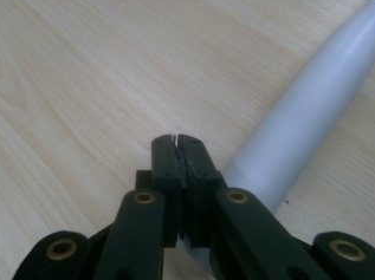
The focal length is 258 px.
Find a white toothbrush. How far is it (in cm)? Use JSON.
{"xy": [315, 108], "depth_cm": 12.2}
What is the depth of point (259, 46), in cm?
14.7
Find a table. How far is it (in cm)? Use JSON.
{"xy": [48, 85], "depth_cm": 15.4}
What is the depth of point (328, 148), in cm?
12.2
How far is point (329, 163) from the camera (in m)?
0.119
